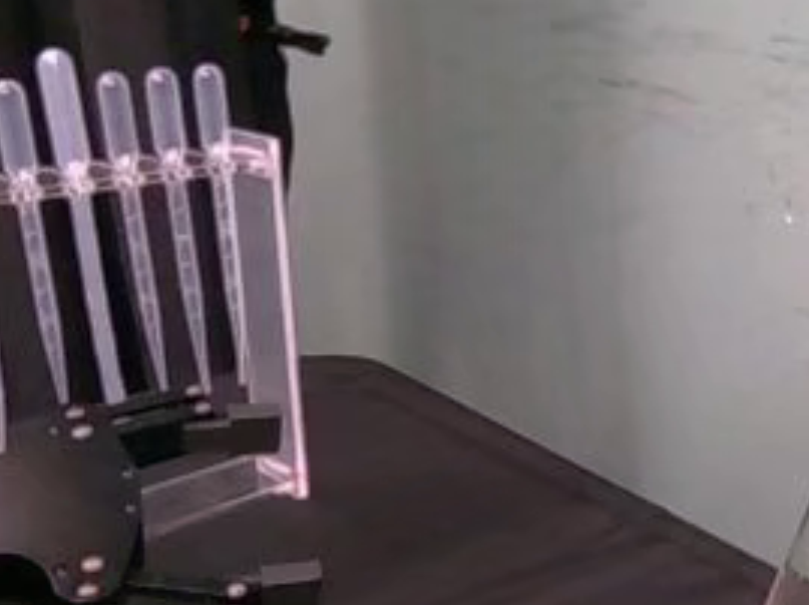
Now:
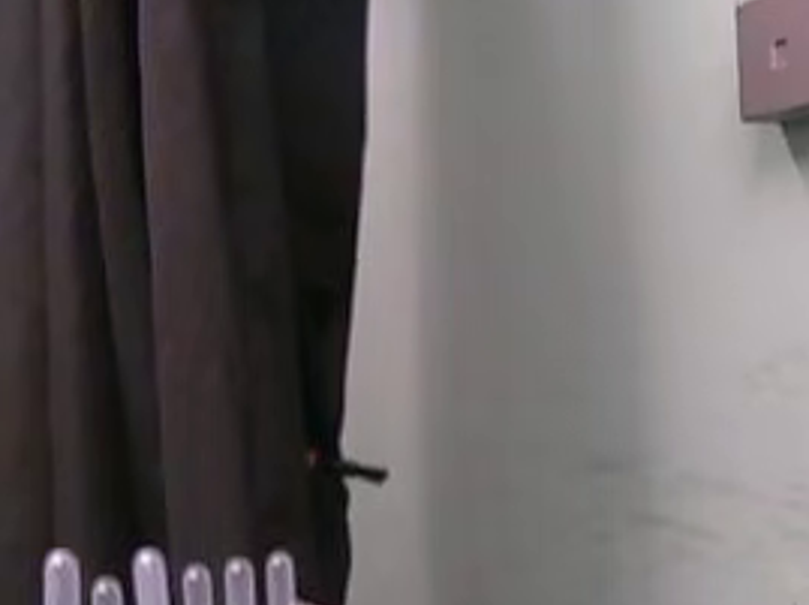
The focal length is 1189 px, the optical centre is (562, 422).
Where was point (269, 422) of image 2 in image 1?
out of view
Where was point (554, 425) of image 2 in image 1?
out of view
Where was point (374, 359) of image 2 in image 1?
out of view
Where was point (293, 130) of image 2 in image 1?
out of view
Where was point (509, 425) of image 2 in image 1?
out of view
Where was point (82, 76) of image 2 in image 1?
out of view
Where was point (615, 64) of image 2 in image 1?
out of view
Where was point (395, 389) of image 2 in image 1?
out of view
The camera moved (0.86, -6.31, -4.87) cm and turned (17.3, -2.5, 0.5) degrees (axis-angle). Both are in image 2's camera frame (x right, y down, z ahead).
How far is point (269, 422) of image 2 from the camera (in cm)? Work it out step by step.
In image 1: out of view, so can't triangulate
Depth by eye: about 99.2 cm
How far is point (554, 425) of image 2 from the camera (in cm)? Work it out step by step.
In image 1: out of view, so can't triangulate
Depth by eye: about 116.6 cm
